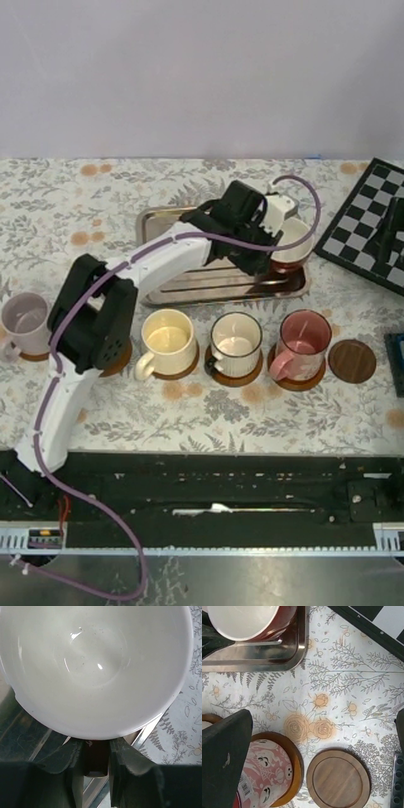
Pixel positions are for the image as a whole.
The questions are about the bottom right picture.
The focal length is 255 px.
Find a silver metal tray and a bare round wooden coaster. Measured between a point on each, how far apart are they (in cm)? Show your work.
Silver metal tray: pixel (292, 653), depth ≈ 36.1 cm
Bare round wooden coaster: pixel (337, 781), depth ≈ 33.8 cm
Offset in the image plane ≈ 18.4 cm
Depth offset = 36.1 - 33.8 = 2.3 cm
Straight-line distance = √(offset in the image plane² + depth offset²) = √(18.4² + 2.3²) = 18.5 cm
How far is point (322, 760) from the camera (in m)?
0.345
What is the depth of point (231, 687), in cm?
40.2
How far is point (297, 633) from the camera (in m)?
0.357
